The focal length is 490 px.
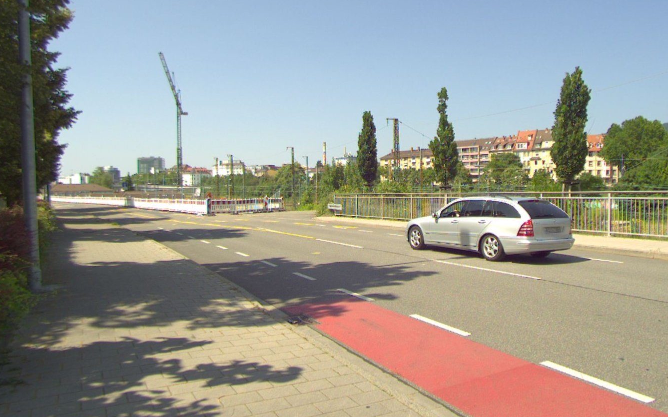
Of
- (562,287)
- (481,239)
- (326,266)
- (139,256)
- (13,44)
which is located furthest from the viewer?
(481,239)

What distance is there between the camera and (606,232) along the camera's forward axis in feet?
43.9

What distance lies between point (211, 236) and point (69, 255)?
5548 millimetres

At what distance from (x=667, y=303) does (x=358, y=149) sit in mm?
24499

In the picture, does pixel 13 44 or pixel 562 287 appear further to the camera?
pixel 13 44

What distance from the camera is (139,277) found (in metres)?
7.75

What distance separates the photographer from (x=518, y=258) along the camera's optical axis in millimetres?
9736

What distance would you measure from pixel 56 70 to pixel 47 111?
1.81m

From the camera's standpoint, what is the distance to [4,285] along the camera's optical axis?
19.0 feet

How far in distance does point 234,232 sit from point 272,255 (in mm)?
5963

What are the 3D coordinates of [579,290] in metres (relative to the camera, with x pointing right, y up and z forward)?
(3.40, -1.09, 6.70)

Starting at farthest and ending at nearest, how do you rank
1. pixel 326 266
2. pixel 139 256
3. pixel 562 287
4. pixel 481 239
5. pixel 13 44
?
pixel 481 239, pixel 139 256, pixel 326 266, pixel 13 44, pixel 562 287

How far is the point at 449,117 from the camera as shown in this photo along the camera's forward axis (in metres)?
23.4

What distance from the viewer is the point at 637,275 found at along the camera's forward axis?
25.0ft

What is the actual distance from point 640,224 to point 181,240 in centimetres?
1401

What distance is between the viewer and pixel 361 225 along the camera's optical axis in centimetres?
1858

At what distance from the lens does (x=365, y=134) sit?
3005 centimetres

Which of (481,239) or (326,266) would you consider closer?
(326,266)

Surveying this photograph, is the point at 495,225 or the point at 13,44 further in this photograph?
the point at 495,225

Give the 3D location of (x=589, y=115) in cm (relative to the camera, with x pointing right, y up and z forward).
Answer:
(915, 322, 1727)

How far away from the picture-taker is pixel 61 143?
20923 mm

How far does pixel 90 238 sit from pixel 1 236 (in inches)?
342

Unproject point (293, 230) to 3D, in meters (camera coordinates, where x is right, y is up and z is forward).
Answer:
(-1.39, -0.73, 16.90)
